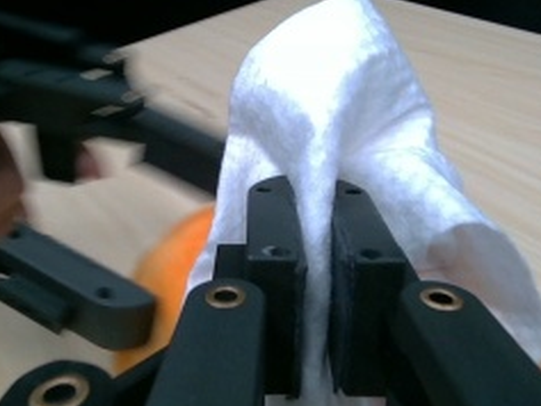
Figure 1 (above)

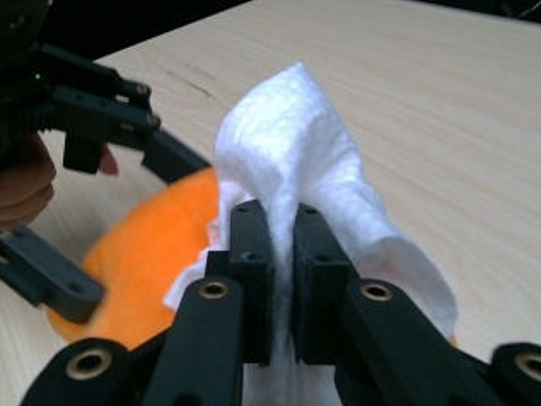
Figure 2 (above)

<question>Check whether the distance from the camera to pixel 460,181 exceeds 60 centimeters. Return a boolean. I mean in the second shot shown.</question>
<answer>false</answer>
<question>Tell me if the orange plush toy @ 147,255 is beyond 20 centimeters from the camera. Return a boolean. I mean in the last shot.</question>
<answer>false</answer>
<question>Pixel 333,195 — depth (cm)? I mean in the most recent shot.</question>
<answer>around 11.3 centimeters</answer>
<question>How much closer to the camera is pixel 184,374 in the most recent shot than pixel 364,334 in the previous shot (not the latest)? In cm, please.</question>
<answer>2.8 centimeters</answer>
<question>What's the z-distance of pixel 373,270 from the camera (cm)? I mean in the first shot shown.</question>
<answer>around 7.1 centimeters</answer>
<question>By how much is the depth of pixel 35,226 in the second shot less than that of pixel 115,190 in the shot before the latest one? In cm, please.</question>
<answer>8.3 centimeters</answer>
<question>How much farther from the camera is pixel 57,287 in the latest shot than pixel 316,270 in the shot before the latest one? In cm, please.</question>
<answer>2.5 centimeters</answer>
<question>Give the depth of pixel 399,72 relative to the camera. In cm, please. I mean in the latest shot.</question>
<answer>around 38.3 centimeters</answer>
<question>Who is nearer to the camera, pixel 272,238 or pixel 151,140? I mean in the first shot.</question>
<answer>pixel 272,238</answer>
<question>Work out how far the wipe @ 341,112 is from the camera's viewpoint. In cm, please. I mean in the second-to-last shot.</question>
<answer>around 9.0 centimeters</answer>
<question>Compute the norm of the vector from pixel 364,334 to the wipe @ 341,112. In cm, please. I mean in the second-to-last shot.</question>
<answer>around 3.9 centimeters</answer>
